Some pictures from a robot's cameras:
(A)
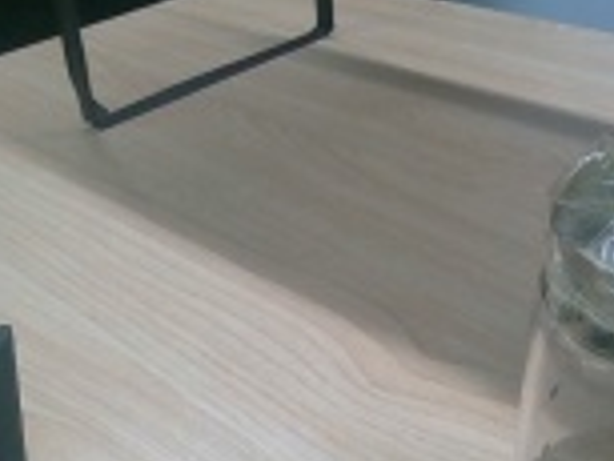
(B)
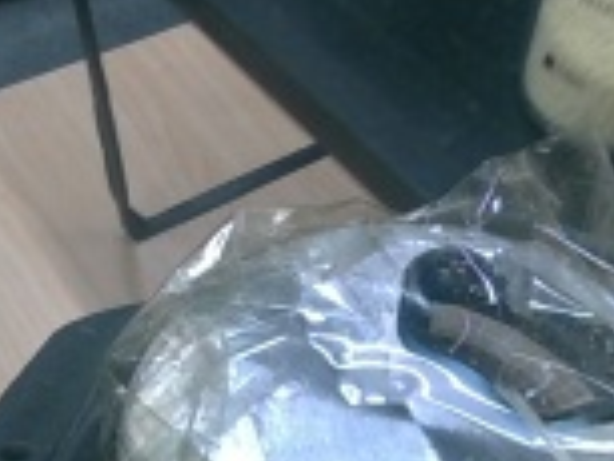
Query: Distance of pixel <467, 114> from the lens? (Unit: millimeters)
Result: 303 mm
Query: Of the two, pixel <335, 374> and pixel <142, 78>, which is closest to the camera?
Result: pixel <335, 374>
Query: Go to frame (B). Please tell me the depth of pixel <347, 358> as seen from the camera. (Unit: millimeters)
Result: 90 mm
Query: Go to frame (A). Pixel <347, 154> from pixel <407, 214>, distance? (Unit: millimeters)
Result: 90 mm
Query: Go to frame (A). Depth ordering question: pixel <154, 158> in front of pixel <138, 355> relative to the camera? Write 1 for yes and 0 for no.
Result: 0
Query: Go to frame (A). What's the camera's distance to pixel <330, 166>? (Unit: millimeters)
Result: 549 mm
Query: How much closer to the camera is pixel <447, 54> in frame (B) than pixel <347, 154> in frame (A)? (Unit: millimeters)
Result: 233 mm
